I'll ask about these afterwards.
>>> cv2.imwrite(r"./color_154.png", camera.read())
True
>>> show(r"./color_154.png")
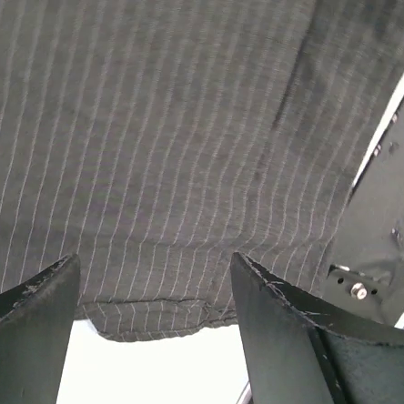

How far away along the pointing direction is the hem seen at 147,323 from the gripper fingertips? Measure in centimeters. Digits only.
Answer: 4.5
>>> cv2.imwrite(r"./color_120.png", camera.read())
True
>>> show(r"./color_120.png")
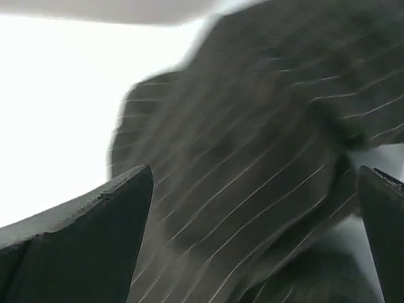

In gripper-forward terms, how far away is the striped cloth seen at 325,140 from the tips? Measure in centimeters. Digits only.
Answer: 2.6
